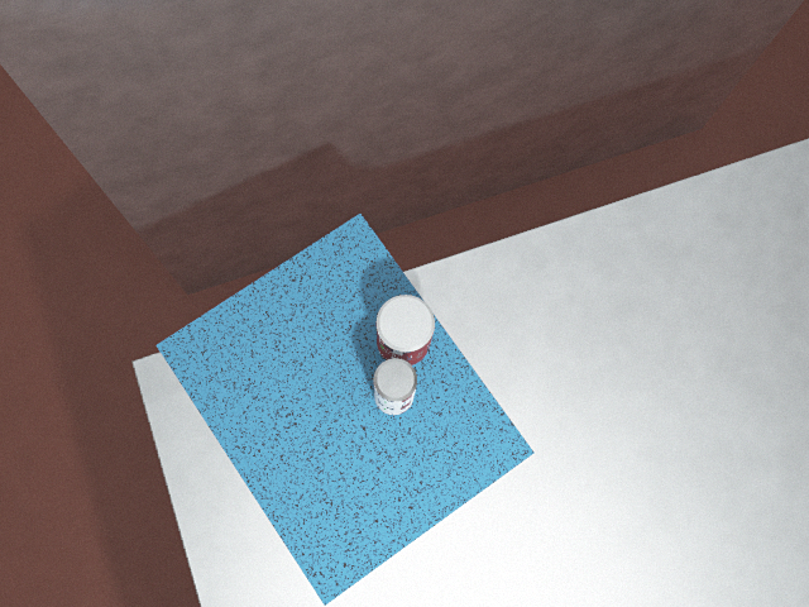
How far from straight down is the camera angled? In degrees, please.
15 deg

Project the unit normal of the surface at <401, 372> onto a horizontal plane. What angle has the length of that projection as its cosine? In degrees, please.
90 deg

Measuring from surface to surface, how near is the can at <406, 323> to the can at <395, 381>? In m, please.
0.014 meters

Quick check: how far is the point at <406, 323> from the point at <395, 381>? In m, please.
0.083 meters

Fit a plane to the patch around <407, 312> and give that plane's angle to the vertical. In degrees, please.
90 deg

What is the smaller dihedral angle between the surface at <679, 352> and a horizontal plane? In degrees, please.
0 deg

